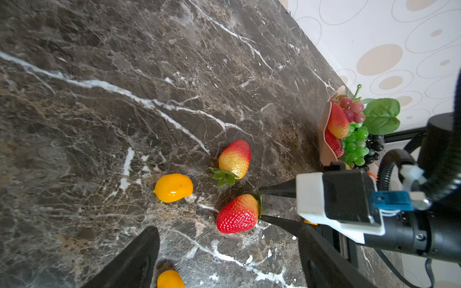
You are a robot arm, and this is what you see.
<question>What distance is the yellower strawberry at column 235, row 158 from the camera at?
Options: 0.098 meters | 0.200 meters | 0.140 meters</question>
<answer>0.200 meters</answer>
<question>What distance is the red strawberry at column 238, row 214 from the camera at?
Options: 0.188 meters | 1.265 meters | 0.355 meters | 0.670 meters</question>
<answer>0.188 meters</answer>
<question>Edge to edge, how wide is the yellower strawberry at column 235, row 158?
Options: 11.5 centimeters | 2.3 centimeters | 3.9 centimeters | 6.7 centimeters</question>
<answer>3.9 centimeters</answer>
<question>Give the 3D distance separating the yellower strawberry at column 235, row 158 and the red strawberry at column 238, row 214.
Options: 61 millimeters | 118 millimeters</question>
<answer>61 millimeters</answer>
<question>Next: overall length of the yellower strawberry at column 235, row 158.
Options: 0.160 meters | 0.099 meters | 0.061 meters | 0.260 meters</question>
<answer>0.061 meters</answer>
